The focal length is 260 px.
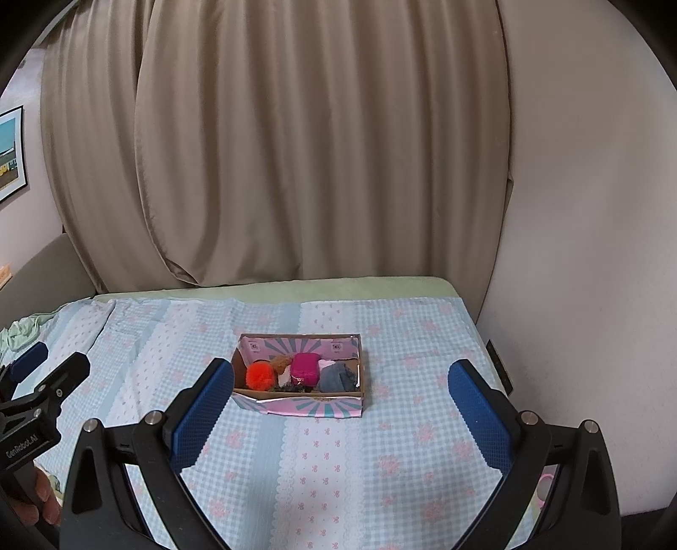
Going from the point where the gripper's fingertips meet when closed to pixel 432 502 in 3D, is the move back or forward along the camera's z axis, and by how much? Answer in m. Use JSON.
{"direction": "forward", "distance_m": 0.233}

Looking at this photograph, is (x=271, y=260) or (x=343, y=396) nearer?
(x=343, y=396)

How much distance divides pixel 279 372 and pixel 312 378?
0.09 metres

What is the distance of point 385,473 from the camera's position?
436mm

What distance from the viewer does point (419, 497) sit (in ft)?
1.24

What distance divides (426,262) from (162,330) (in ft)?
3.58

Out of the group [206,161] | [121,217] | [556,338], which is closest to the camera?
[556,338]

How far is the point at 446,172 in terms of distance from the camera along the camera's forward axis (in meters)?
0.81

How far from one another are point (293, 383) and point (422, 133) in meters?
0.86

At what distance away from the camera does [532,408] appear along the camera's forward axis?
585 millimetres

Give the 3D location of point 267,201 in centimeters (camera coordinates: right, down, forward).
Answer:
(-25.2, -31.3, 85.6)

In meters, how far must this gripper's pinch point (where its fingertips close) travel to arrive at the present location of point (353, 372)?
0.55

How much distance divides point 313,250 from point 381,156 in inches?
16.98

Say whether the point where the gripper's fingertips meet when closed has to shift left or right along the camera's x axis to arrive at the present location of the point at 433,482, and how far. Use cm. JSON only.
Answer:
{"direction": "right", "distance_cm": 19.3}

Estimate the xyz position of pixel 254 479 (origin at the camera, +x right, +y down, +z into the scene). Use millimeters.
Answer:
(-184, 413, 432)

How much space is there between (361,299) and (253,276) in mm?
453

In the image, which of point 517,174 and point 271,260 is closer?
point 517,174

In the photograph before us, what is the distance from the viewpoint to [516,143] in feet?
1.97

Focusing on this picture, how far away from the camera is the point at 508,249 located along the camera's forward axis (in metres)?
0.76

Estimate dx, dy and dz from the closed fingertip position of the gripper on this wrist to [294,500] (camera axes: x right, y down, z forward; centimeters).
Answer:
(-9.2, 39.6, 26.8)

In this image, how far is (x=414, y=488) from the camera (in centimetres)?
39.7

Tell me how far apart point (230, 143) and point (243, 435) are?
0.88 meters

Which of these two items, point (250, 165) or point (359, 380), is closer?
point (359, 380)

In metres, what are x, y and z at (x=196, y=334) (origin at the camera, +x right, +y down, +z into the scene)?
(-0.490, 0.153, 0.791)

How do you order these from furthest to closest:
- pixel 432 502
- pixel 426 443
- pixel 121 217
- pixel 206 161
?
pixel 121 217 → pixel 206 161 → pixel 426 443 → pixel 432 502

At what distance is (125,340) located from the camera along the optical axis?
0.76 meters

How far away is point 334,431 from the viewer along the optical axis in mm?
529
